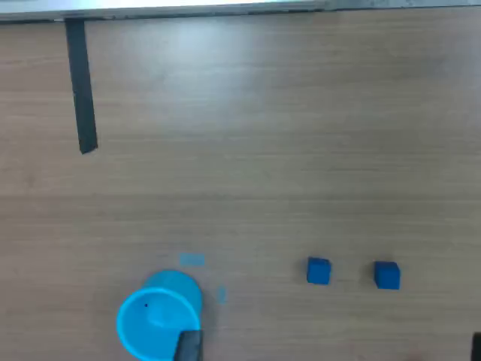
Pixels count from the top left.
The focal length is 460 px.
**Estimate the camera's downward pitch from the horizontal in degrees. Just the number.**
77

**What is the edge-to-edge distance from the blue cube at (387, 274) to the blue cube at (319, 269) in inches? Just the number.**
2.2

